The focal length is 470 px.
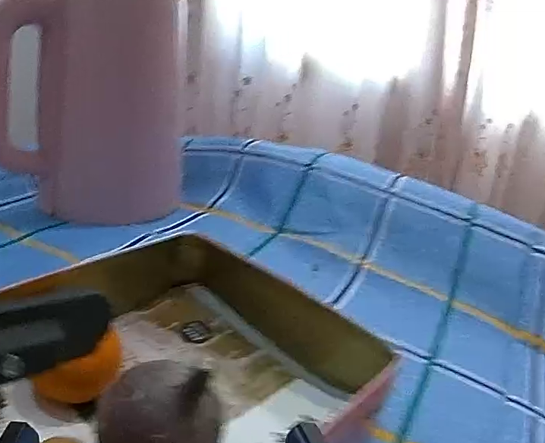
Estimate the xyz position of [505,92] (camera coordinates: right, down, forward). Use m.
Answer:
(0.902, -0.513, 1.570)

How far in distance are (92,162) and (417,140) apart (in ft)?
3.879

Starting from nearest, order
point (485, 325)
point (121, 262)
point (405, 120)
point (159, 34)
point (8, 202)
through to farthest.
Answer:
point (121, 262), point (485, 325), point (159, 34), point (8, 202), point (405, 120)

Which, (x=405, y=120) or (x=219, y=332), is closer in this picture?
(x=219, y=332)

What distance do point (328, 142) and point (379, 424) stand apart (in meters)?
1.103

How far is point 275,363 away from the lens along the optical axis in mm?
243

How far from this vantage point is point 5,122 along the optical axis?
0.329 metres

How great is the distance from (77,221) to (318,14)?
98.1cm

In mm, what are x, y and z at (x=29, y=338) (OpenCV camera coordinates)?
(-52, 25, 88)

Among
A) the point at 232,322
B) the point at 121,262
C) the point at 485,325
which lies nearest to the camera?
the point at 121,262

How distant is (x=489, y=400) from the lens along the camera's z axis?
245 millimetres

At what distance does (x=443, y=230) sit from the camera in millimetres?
375

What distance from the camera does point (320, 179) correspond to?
42.8 cm

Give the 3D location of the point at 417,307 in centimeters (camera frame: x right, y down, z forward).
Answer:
(10.8, 5.8, 32.8)

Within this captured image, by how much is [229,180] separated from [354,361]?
0.283 m

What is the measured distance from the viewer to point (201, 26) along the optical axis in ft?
3.177

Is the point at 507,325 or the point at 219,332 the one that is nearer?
the point at 219,332

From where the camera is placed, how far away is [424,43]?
127.3 centimetres

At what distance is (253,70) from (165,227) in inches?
30.22

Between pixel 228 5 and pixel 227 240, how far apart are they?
80.3 centimetres

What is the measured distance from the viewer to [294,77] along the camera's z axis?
46.22 inches

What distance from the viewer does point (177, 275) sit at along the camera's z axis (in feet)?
0.929

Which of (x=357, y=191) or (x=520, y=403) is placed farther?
(x=357, y=191)
